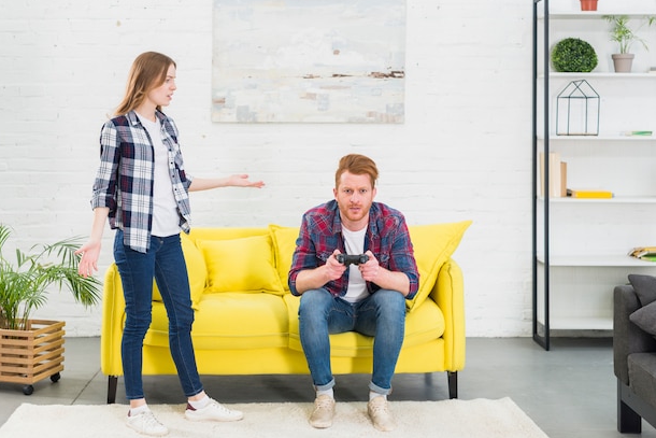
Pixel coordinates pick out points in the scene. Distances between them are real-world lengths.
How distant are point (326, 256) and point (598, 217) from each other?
2227mm

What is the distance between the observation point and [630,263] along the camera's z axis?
176 inches

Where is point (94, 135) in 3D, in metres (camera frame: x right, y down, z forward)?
(-1.37, -0.49, 4.65)

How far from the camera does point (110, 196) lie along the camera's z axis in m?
2.93

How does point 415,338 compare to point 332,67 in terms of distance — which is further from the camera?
point 332,67

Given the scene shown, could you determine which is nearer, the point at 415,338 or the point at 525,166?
the point at 415,338

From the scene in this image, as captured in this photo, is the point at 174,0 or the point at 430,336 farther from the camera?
the point at 174,0

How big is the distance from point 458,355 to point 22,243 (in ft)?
8.88

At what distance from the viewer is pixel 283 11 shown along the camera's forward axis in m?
4.59

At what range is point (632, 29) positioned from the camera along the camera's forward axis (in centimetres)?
473

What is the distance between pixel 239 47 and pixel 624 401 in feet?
9.29

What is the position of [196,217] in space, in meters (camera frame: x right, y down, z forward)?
(-0.78, -0.01, 4.70)

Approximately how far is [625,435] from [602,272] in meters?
1.92

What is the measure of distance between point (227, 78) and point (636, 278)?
264 centimetres

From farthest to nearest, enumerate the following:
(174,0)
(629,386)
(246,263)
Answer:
1. (174,0)
2. (246,263)
3. (629,386)

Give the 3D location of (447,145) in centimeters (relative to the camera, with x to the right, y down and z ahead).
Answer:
(71, -43, 472)

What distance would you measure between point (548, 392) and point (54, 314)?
2862mm

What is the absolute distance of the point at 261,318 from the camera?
3369 mm

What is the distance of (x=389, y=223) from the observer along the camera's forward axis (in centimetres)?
331

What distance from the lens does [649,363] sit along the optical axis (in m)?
2.77

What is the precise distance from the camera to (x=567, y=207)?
478 centimetres

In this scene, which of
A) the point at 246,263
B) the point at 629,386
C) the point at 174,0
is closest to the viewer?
the point at 629,386

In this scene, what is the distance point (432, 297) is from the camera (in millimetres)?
3655
